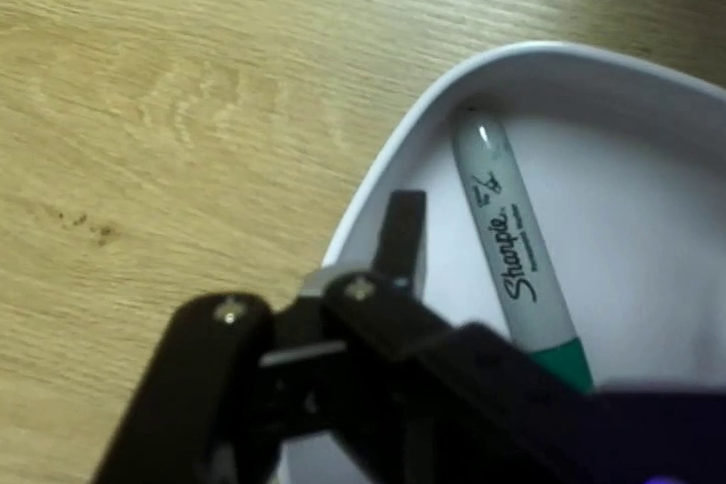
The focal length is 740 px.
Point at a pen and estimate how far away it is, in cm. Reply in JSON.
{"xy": [517, 242], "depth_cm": 26.5}
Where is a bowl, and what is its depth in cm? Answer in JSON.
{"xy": [687, 213], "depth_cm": 27.7}
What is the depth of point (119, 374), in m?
0.285
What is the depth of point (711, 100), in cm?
21.8
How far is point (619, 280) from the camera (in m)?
0.278
